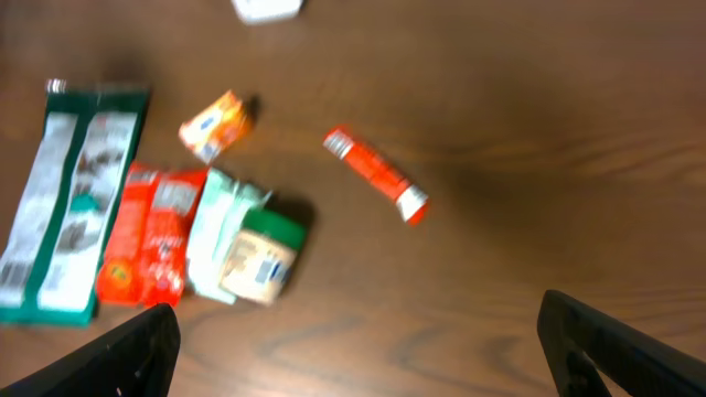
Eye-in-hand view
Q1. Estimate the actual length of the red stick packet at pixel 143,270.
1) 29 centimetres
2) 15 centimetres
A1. 2

